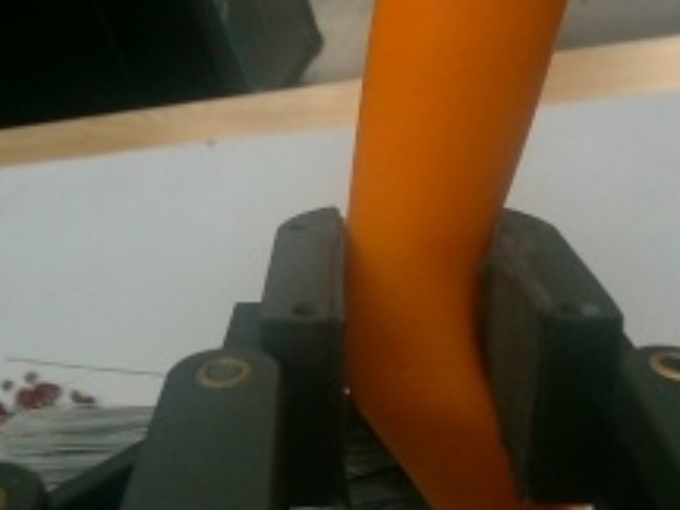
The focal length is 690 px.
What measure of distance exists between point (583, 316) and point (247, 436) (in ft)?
0.13

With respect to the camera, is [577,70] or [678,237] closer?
[678,237]

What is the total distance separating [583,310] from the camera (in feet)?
0.25

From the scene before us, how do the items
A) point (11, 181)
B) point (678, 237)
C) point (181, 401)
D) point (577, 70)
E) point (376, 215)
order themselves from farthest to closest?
point (11, 181)
point (577, 70)
point (678, 237)
point (376, 215)
point (181, 401)

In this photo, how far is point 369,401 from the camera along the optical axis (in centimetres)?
10.0

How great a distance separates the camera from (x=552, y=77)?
41.1 centimetres

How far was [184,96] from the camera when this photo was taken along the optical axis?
1.63 m

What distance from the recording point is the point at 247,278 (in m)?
0.33

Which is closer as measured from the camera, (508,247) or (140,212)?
(508,247)

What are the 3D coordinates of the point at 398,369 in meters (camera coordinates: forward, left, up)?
(0.096, -0.008, -0.016)

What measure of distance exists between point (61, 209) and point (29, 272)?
2.51 inches

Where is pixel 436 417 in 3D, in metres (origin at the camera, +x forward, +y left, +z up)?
(0.096, -0.014, -0.023)

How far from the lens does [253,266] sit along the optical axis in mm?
339

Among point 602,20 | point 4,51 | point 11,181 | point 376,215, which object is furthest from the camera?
point 602,20

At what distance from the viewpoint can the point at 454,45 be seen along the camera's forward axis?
0.08 m

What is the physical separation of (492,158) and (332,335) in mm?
31

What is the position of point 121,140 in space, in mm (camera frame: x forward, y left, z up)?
(535, 168, 88)

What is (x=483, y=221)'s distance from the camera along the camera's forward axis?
0.09m

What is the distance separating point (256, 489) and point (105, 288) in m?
0.33

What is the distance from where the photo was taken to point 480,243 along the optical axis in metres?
0.09

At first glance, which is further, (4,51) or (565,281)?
(4,51)

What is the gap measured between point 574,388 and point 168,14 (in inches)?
63.89
